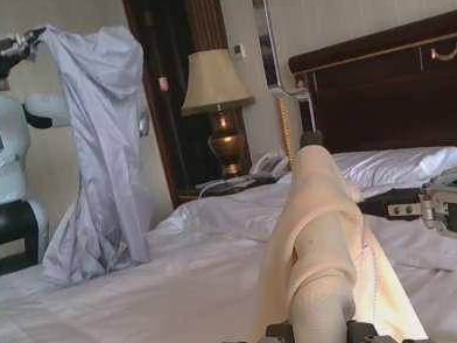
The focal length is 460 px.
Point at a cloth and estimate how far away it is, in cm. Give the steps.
Pixel: (99, 236)
Opposite edges: (97, 33), (97, 275)
Apparent size = 275 − 33 = 242 px
Physical size ≈ 62.5 cm
Distance = focal length × physical size ÷ apparent size = 460 × 62.5 ÷ 242 = 118.8 cm
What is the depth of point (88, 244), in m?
1.247
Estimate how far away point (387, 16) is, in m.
2.025
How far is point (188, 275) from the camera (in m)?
1.152
